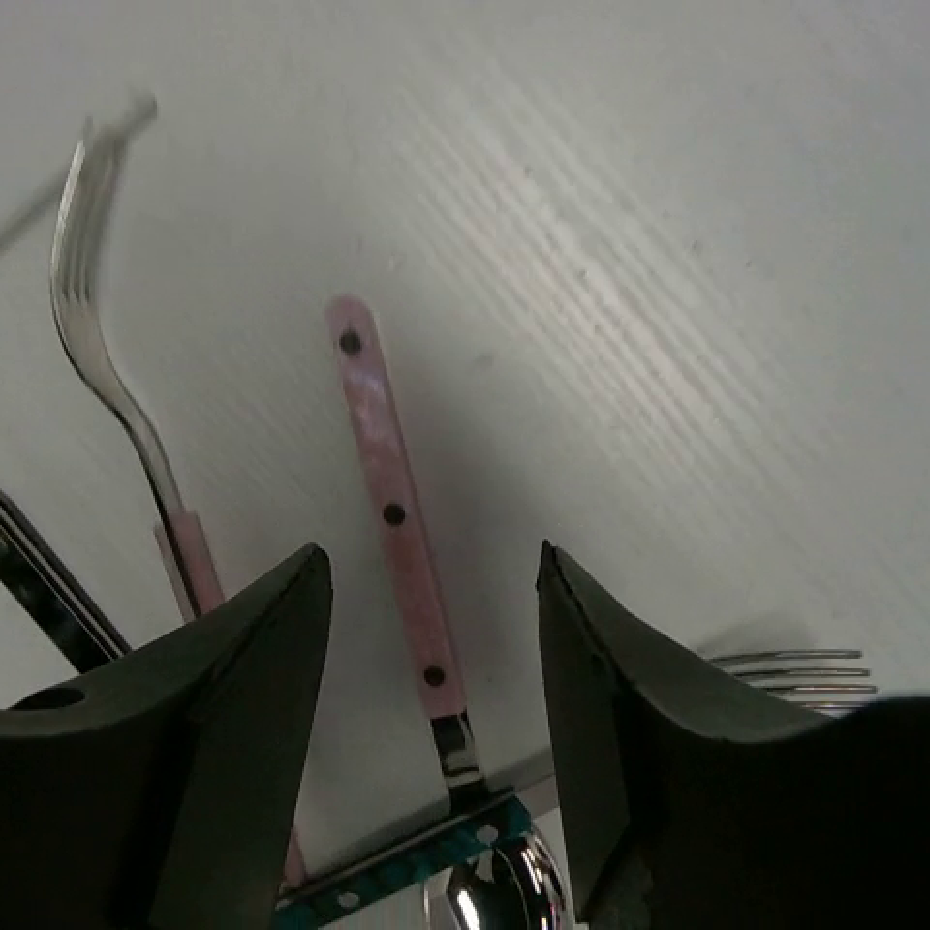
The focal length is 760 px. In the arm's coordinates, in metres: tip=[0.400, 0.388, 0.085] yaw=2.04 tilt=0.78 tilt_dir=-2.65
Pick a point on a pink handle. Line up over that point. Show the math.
Pink handle: at (363, 372)
Where the gripper would land: (448, 513)
Gap right in the image ≈ -0.022 m
Gap up in the image ≈ 0.038 m
Image right, in the arm's axes = (cos(yaw), sin(yaw)) = (cos(2.04), sin(2.04)) = (-0.452, 0.892)
Image up, in the arm's axes = (-sin(yaw), cos(yaw)) = (-0.892, -0.452)
Move = gap right × image right + gap up × image up = -0.022 × (-0.452, 0.892) + 0.038 × (-0.892, -0.452) = (-0.024, -0.037) m
New position = tip + move = (0.400, 0.388) + (-0.024, -0.037) = (0.376, 0.351) m
Length of the move = √((-0.024)² + (-0.037)²) = 0.044 m
Lined up to begin with (within 0.02 m)? 0.044 ≥ 0.02, so no
